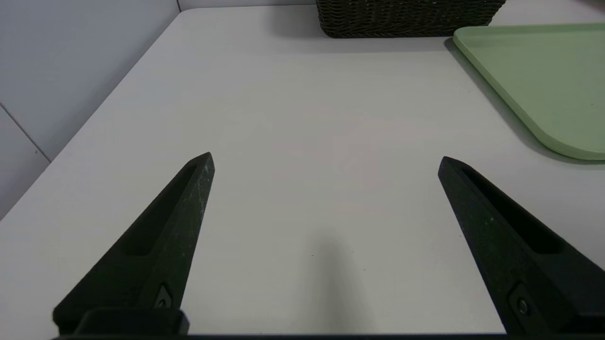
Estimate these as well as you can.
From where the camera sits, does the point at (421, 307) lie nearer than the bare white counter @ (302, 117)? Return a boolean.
true
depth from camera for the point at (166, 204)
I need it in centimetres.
The z-distance from the camera to the point at (166, 204) is 9.0 centimetres.
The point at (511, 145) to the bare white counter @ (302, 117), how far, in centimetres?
A straight line from the point at (511, 145) to the bare white counter @ (302, 117) would be 18.8 centimetres long.
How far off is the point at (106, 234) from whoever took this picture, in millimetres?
The z-distance from the camera to the point at (106, 234) is 209 millimetres.
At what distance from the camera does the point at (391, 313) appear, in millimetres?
From where the picture was taken, the point at (391, 313) is about 168 millimetres away.
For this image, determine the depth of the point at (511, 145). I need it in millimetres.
The point at (511, 145) appears at a camera distance of 264 millimetres.
